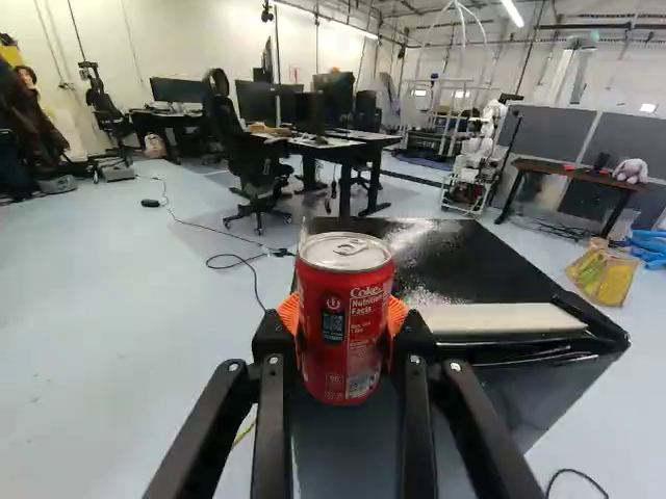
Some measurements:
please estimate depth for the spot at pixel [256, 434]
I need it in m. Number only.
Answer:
0.09
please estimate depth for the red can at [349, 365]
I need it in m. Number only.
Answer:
0.16
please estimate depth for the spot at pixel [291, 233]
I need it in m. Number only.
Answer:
2.28
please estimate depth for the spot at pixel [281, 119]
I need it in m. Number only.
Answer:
2.63
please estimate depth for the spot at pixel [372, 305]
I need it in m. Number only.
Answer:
0.14
